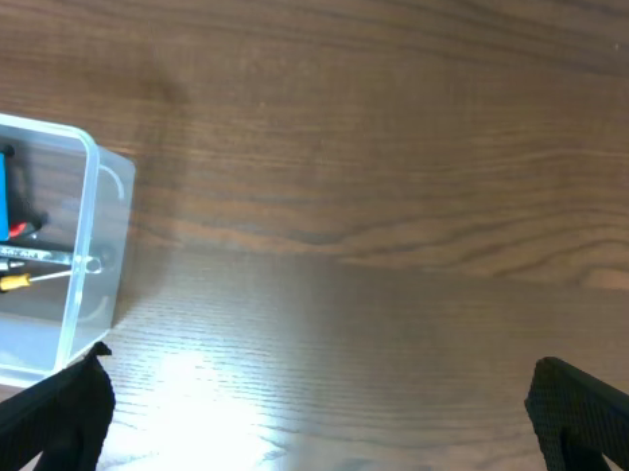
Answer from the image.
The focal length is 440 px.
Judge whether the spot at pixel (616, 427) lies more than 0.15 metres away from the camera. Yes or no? no
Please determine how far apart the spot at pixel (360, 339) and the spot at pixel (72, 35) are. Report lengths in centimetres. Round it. 38
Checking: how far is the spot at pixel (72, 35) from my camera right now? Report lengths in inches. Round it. 15
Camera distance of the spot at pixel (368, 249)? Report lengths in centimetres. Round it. 40
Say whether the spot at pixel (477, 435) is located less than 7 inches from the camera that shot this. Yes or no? no
